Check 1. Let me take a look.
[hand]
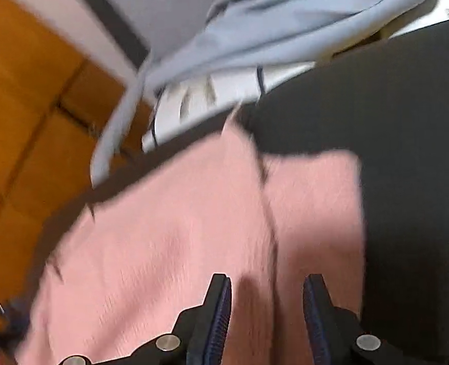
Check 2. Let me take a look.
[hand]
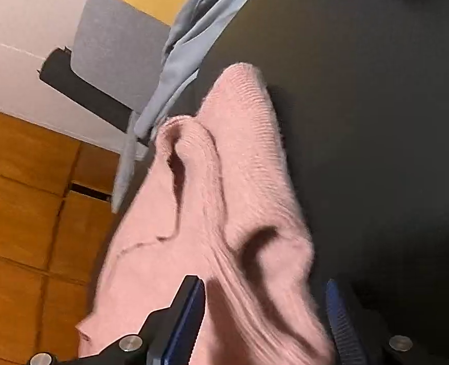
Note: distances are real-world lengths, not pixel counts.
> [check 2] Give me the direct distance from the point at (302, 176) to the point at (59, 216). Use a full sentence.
The distance from the point at (302, 176) to the point at (59, 216) is 1397 millimeters.
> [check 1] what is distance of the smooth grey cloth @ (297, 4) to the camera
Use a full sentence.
Seen from the camera, the smooth grey cloth @ (297, 4) lies at a depth of 503 millimeters.
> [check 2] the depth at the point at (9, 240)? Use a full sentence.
The distance between the camera and the point at (9, 240) comes out to 1093 millimeters.
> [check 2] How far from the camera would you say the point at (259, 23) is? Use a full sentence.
The distance between the lens and the point at (259, 23) is 315 millimeters.
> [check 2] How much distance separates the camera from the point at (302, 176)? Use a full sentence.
Relative to the camera, the point at (302, 176) sits at a depth of 178 millimeters.
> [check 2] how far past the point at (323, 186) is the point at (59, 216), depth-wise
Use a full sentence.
Taking the point at (323, 186) as the reference, the point at (59, 216) is farther away by 1151 millimeters.
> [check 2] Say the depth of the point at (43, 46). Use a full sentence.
The camera sees the point at (43, 46) at a depth of 1190 millimeters.
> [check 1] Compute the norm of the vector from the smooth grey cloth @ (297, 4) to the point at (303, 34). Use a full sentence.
The distance from the smooth grey cloth @ (297, 4) to the point at (303, 34) is 78 millimeters.
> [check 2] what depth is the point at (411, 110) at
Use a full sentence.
Looking through the camera, the point at (411, 110) is about 121 millimeters away.
